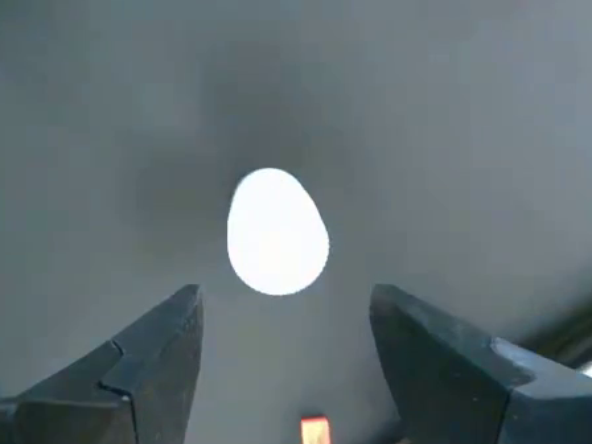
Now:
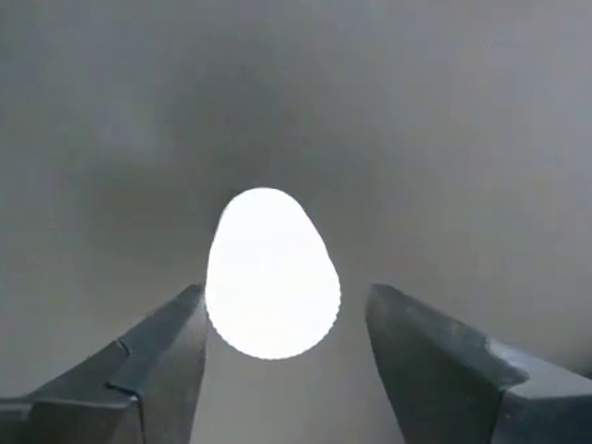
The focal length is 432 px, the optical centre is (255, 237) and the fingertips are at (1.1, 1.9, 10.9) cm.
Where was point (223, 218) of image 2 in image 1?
[239, 193]
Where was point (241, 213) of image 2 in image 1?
[251, 191]
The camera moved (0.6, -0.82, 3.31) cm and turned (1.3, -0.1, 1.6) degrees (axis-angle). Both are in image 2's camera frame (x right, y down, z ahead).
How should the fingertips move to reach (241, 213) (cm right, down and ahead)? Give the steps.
Same point in image 1: (251, 191)
Lens distortion: small, but there's too little parallax to triangulate reliably
Depth by eye ≈ 13.4 cm
Right of the camera = (x - centre x) × depth / focal length = (241 - 255) × 13.4 / 432 = -0.4 cm
Down from the camera = (y - centre y) × depth / focal length = (213 - 237) × 13.4 / 432 = -0.7 cm
Offset = (right, down, depth) - fingertips = (-0.4, -0.7, 13.4) - (1.1, 1.9, 10.9) = (-1.5, -2.6, 2.5) cm
Between the fingers? no
